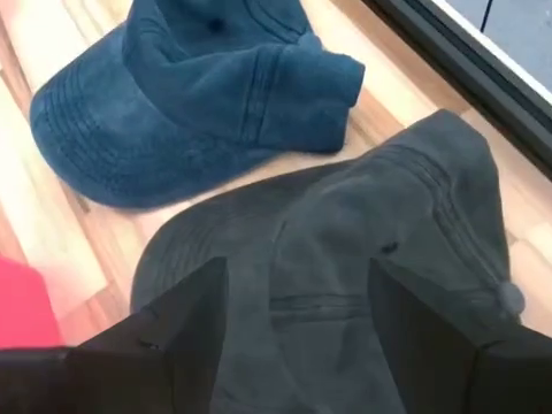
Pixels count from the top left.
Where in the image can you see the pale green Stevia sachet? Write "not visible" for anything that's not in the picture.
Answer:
not visible
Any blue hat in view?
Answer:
Yes.
